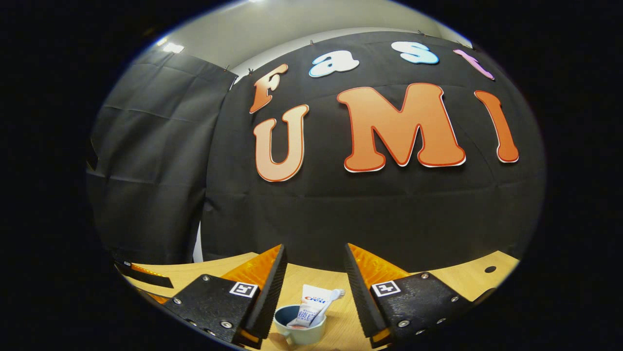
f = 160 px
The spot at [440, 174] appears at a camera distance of 299 millimetres.
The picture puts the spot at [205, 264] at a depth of 430 millimetres.
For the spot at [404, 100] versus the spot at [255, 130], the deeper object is the spot at [255, 130].
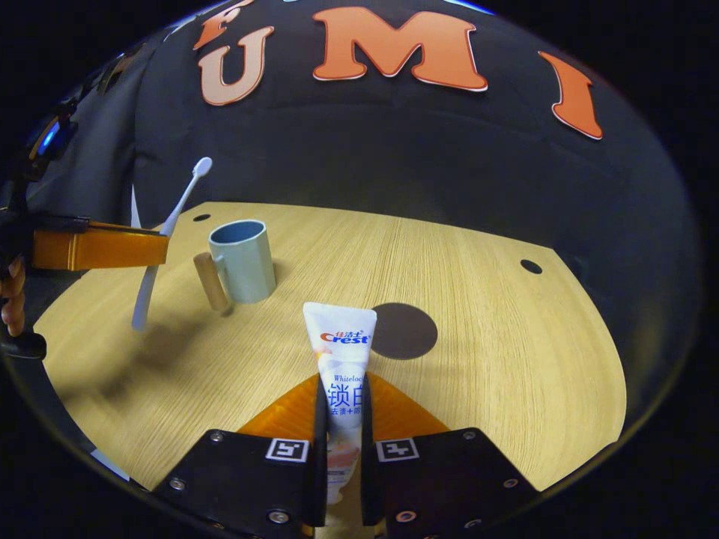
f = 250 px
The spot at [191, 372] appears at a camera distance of 215 millimetres.
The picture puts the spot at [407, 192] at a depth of 526 millimetres.
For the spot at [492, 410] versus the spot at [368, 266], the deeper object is the spot at [368, 266].
